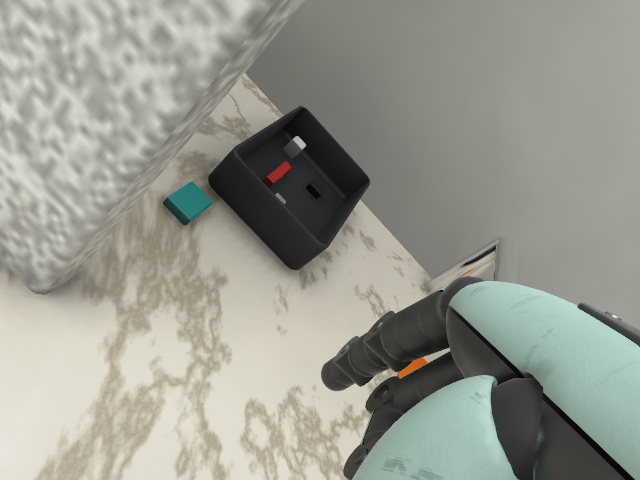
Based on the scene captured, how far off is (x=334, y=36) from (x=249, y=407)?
23.25 inches

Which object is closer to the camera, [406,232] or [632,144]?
[632,144]

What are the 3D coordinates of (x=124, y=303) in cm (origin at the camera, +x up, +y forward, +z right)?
(-4.2, 33.1, -12.8)

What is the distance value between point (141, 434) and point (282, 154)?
0.352 meters

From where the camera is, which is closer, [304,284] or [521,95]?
[304,284]

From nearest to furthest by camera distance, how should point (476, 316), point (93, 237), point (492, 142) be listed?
point (476, 316) < point (93, 237) < point (492, 142)

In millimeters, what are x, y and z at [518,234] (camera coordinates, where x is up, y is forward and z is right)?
(9, 806, 316)

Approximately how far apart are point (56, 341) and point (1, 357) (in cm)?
2.9

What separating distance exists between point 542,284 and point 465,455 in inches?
32.94

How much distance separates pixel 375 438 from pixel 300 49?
743mm

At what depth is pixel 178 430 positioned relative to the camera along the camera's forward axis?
30.9 cm

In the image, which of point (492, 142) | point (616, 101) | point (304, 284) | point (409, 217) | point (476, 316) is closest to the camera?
point (476, 316)

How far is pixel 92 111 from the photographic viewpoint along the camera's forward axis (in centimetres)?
22.3

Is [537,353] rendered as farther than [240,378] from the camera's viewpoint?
No

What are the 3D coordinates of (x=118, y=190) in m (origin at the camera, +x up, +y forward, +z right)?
(0.024, 0.240, -0.096)

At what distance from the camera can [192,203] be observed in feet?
1.357

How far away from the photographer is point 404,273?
622 millimetres

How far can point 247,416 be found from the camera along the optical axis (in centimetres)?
34.9

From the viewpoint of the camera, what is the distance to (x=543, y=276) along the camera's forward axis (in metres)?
0.824

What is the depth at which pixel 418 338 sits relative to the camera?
0.132 meters

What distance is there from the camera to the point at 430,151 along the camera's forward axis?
79.2cm

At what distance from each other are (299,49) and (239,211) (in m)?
0.429

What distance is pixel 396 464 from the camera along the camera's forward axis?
0.075m
